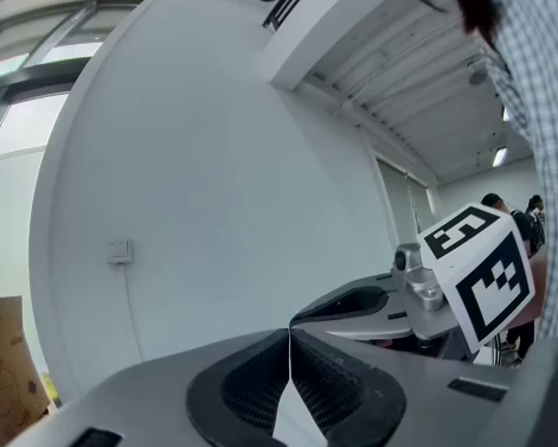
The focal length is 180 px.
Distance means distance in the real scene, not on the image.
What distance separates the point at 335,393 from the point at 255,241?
0.719 meters

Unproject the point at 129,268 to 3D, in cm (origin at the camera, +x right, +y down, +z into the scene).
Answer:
(-50.4, 13.7, 49.1)

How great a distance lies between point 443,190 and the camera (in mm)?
3624

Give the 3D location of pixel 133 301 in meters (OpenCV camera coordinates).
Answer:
(-0.488, 0.244, 0.465)

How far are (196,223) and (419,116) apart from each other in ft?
9.072

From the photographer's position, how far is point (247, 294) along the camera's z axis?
0.677 meters

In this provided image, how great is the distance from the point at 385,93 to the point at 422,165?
2.094m

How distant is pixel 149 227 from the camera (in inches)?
22.23

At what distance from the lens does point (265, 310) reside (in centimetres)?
69.5

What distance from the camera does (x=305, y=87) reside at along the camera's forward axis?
1246 mm

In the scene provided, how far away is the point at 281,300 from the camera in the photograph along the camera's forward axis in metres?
0.744

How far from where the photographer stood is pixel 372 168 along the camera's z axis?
1.628 m

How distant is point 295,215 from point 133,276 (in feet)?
2.462

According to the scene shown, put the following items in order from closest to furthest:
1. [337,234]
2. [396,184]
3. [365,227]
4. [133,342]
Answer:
[133,342] → [337,234] → [365,227] → [396,184]

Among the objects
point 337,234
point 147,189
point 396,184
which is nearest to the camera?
point 147,189

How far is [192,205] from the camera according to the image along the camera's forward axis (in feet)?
2.187

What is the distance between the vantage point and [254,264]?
72.9cm

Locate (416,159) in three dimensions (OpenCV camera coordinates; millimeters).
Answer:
(2342, -1171, 2585)

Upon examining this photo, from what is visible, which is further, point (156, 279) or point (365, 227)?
point (365, 227)

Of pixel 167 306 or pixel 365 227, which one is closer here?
pixel 167 306

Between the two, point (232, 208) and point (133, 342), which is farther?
point (232, 208)

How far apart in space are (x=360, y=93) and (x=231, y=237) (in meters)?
1.839

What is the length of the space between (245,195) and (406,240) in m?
2.340
